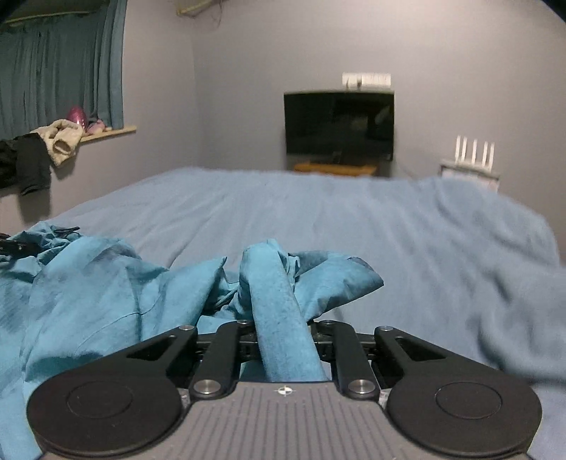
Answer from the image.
> Which one is less deep in the scene, point (119, 129) or point (157, 145)?
A. point (157, 145)
B. point (119, 129)
B
> Is the separation between point (219, 101) and the camera under 500 cm?
A. Yes
B. No
A
> Distance of point (218, 110) from the lens?
A. 483 cm
B. 336 cm
C. 233 cm
D. 694 cm
C
> Tell me the distance from the viewpoint to point (181, 187).
A. 46 cm
B. 101 cm
B
> Less than 300 cm from the camera: is that where point (289, 84) is?
A. No
B. Yes
B
> distance from camera to point (168, 112)?
A. 321 cm
B. 155 cm
C. 223 cm
C
> Please compute the straight-line distance between point (119, 129) and point (181, 187).
A. 234 cm
B. 151 cm
C. 97 cm
D. 363 cm
B
